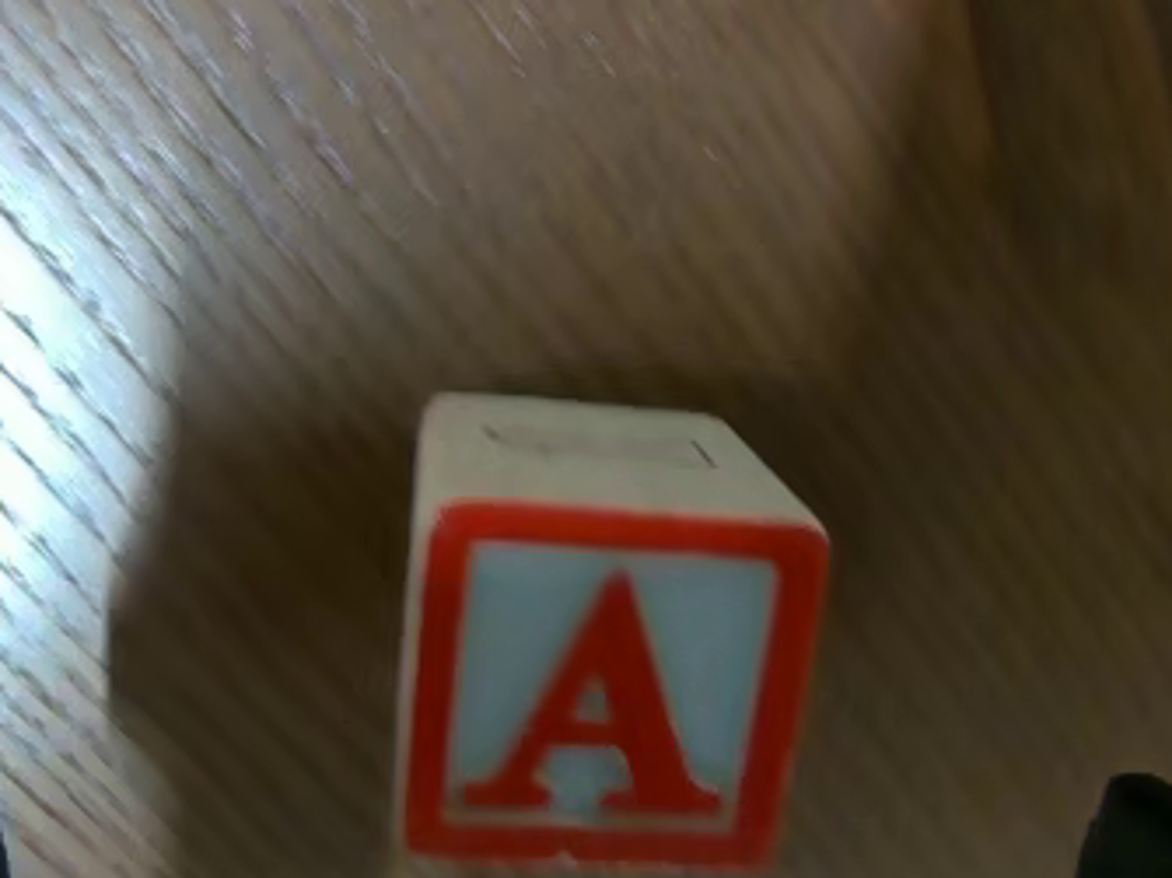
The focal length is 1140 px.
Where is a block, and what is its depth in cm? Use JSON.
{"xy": [617, 547], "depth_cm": 8.2}
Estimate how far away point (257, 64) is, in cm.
10.0
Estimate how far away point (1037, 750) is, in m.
0.127
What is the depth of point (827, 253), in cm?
10.9
